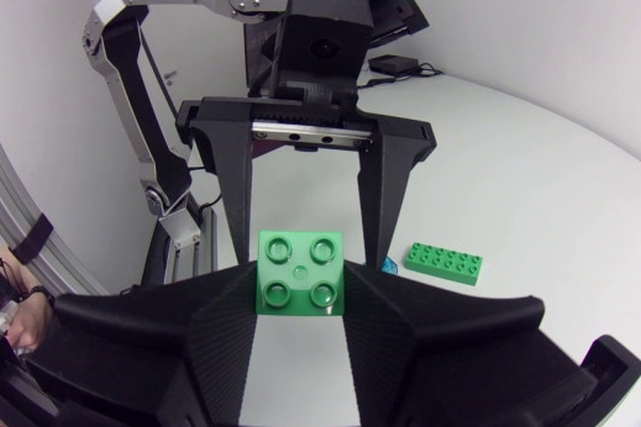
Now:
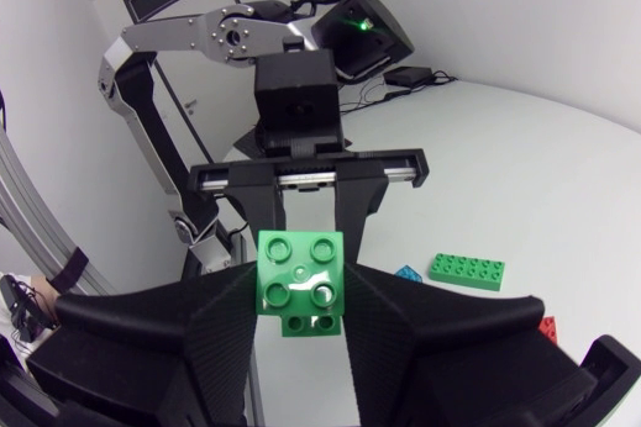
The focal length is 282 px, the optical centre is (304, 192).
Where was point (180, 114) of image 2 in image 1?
[159, 84]
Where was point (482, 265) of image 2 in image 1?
[459, 258]
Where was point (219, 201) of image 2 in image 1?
[193, 173]
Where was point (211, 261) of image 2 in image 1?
[180, 235]
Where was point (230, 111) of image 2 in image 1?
[208, 85]
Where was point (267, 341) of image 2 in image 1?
hidden
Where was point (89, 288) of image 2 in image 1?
[53, 259]
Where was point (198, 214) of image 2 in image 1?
[170, 184]
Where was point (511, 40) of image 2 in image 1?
[504, 42]
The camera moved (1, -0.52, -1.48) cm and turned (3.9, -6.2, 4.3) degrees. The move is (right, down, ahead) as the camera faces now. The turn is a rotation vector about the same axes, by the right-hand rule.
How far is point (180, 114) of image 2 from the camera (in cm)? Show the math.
In image 1: (159, 84)
Lens distortion: too large to triangulate
Depth ≈ 266.4 cm
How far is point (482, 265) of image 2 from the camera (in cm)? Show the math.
In image 1: (459, 258)
Lens distortion: too large to triangulate
Depth ≈ 28.0 cm
